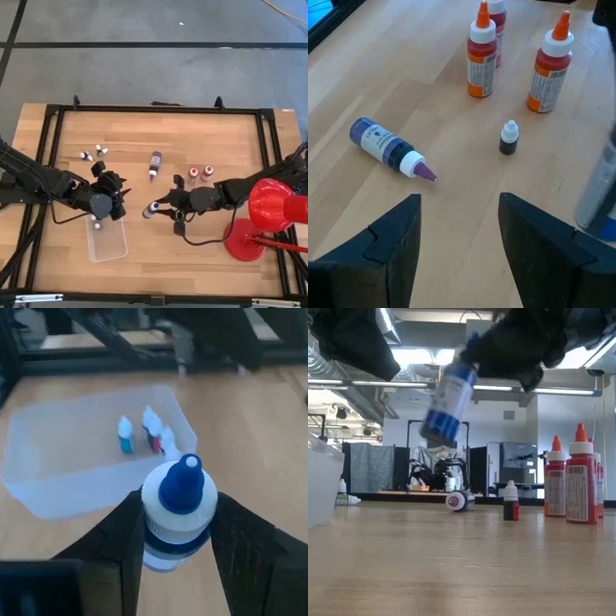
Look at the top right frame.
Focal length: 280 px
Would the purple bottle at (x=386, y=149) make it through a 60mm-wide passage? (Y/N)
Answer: Y
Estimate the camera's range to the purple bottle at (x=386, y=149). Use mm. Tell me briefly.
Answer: Looks like 306mm.
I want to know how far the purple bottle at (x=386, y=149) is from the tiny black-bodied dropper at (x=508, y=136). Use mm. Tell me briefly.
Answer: Best guess: 133mm.
